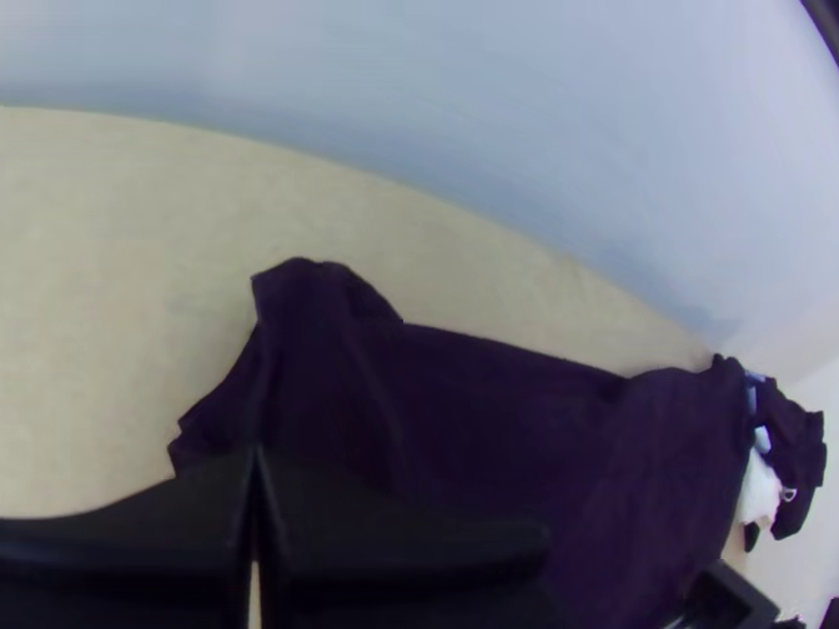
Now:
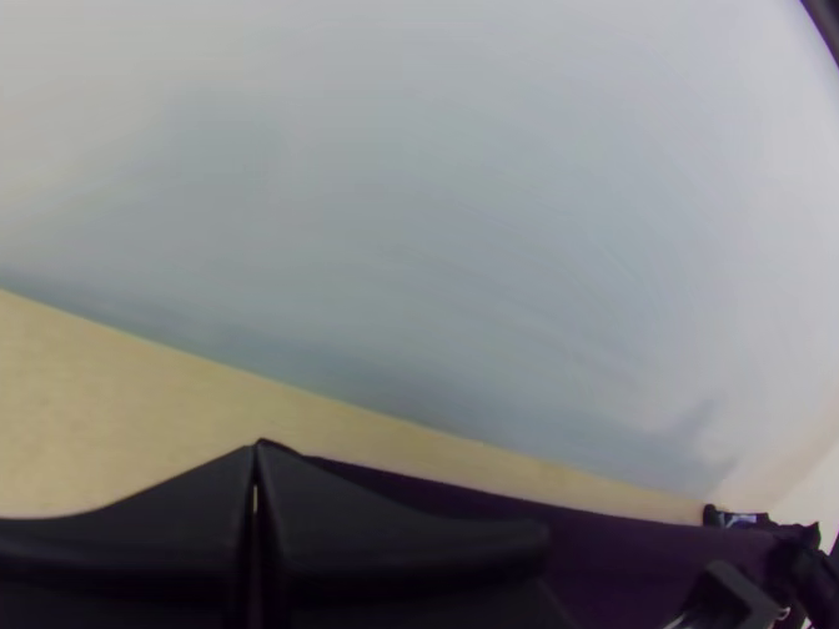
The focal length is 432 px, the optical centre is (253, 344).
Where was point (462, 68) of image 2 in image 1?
out of view
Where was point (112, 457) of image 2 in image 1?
[96, 221]
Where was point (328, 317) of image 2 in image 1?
[312, 78]
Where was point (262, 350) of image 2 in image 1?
[246, 117]
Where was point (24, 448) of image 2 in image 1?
[3, 231]
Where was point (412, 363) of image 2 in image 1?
[403, 128]
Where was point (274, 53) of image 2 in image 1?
out of view
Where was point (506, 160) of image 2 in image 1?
out of view
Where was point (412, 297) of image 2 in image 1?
[397, 56]
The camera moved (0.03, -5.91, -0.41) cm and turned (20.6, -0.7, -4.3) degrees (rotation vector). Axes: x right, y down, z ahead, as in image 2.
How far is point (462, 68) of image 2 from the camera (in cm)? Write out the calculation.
Match in image 1: out of view, so can't triangulate
Estimated depth ≈ 17.1 cm
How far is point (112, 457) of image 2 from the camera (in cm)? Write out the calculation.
Match in image 1: (96, 221)
Lens distortion: too large to triangulate
Estimated depth ≈ 24.1 cm
